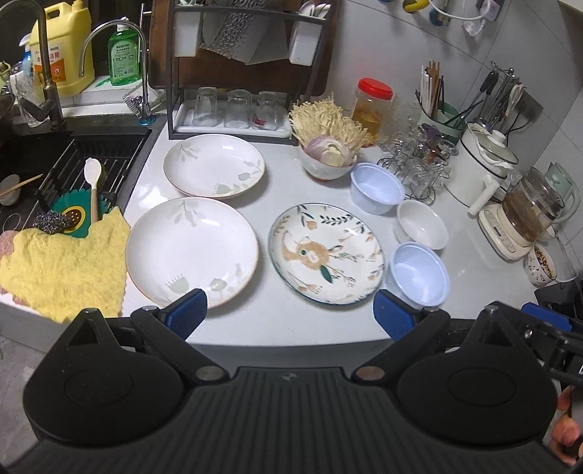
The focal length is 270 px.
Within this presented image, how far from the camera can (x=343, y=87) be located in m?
0.648

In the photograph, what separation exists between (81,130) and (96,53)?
0.288 metres

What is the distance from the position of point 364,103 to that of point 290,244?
1.398ft

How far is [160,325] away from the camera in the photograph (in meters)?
0.080

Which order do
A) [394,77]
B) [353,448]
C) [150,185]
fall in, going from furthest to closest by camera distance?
[394,77] > [150,185] > [353,448]

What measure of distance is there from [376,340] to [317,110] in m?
0.425

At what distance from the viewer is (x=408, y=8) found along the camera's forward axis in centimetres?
46.0

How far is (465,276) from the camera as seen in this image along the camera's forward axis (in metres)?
0.476

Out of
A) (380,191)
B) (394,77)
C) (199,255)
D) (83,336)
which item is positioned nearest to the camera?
(83,336)

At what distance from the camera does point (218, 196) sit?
42.2 centimetres

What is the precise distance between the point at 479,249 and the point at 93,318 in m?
0.701

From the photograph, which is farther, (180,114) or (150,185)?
(180,114)

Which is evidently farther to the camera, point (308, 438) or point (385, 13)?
point (385, 13)

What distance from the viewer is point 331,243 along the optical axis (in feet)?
1.448

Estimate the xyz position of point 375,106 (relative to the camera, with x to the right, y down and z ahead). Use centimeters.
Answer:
(20.8, -30.5, 61.0)

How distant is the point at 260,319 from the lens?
13.54 inches

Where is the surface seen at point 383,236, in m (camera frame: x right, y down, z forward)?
(0.171, 0.014, 0.491)

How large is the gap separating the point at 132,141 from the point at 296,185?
40.3 centimetres

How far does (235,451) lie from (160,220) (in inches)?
15.45

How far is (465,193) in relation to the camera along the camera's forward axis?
2.031 ft

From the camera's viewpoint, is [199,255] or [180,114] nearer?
[199,255]

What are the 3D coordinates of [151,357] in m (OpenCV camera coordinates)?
(-0.037, 0.034, 0.060)

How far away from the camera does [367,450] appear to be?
0.036 metres
